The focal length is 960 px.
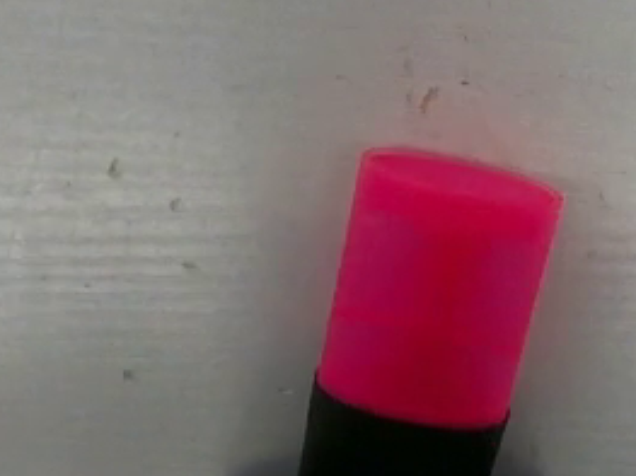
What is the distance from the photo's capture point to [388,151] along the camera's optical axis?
0.128 m

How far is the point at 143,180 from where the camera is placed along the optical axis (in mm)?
134

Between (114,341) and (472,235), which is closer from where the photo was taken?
(472,235)

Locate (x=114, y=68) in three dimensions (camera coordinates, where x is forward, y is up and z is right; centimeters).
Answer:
(13.0, 2.1, -2.6)

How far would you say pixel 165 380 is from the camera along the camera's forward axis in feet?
0.470

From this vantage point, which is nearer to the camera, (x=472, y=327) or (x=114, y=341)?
(x=472, y=327)

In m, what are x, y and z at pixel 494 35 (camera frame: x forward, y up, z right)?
(0.124, 0.025, 0.022)

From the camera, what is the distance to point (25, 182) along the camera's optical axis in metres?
0.136

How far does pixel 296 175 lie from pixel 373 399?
32mm

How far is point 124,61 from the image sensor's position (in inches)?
5.12

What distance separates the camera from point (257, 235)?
13.5cm

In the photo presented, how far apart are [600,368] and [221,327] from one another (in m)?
0.056

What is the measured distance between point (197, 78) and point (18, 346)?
49mm

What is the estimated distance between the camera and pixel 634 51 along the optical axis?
4.82 inches

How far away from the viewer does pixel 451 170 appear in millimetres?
124

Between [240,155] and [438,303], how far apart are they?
0.113ft

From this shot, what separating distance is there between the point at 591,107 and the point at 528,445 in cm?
5.1

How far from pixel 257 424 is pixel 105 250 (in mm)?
34

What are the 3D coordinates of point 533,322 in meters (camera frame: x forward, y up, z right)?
(0.134, -0.012, 0.031)

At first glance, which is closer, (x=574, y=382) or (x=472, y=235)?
(x=472, y=235)

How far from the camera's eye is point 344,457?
128 millimetres
